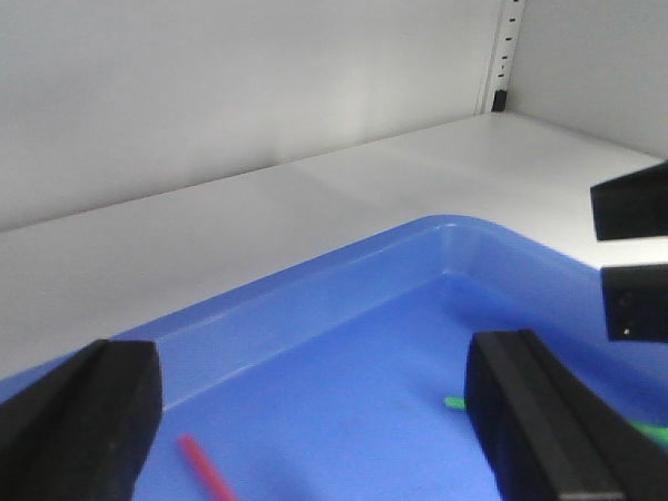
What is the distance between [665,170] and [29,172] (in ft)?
1.202

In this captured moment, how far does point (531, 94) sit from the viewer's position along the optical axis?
2.034ft

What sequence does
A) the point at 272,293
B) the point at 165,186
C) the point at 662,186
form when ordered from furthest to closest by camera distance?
1. the point at 165,186
2. the point at 272,293
3. the point at 662,186

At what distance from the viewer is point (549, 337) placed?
290 mm

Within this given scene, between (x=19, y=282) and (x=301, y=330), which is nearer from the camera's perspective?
(x=301, y=330)

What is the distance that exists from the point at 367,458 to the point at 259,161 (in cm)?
31.3

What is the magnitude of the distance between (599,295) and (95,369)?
0.255 metres

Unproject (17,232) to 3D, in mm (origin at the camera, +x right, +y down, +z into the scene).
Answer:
(-216, -13, 369)

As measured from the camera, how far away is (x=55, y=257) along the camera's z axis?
0.344m

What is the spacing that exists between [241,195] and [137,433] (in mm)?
349

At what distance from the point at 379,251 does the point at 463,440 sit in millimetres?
113

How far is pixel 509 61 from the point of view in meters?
0.620

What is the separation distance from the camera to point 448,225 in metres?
0.334

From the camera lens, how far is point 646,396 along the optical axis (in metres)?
0.257

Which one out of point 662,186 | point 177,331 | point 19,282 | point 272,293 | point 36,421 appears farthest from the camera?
point 19,282

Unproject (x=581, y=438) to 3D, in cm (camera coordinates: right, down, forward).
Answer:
(3.4, 2.6, 7.8)

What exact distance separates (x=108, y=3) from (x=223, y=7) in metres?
0.083

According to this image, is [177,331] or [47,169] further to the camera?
[47,169]

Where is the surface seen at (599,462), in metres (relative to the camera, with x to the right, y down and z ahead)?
(0.035, 0.028, 0.074)

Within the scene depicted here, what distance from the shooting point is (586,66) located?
1.849 feet

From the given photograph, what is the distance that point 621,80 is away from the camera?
542 mm

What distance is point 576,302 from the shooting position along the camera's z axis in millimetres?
288

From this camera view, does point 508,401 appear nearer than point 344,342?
Yes
